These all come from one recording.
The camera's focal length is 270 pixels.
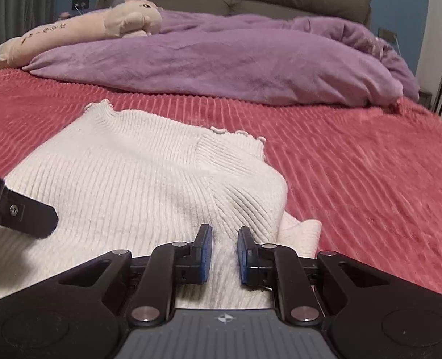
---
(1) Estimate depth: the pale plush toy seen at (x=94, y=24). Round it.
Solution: 64 cm
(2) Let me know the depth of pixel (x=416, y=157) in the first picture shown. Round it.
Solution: 37 cm
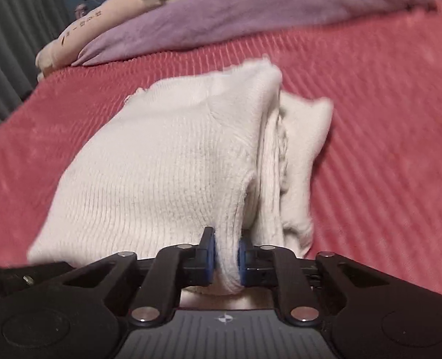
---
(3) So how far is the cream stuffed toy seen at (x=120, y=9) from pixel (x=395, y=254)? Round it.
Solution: 86 cm
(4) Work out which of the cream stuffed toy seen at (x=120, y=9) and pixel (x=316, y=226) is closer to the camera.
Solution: Pixel (x=316, y=226)
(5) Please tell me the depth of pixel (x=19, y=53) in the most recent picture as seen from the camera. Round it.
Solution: 123 cm
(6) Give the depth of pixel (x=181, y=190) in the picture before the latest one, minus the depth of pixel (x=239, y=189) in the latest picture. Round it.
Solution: 3 cm
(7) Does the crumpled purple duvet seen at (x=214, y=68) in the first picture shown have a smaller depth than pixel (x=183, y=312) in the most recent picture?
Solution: No
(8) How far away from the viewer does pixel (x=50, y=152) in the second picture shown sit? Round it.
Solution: 36 cm
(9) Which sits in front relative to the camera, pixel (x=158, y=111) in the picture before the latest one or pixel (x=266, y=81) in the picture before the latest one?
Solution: Pixel (x=158, y=111) in the picture before the latest one
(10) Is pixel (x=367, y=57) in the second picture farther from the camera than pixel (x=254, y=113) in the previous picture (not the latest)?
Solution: No
